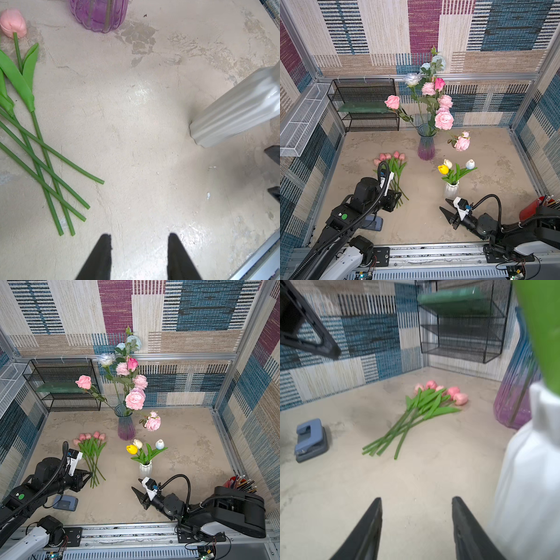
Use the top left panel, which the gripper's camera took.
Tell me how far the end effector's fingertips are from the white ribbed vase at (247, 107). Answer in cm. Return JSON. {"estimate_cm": 21.9}
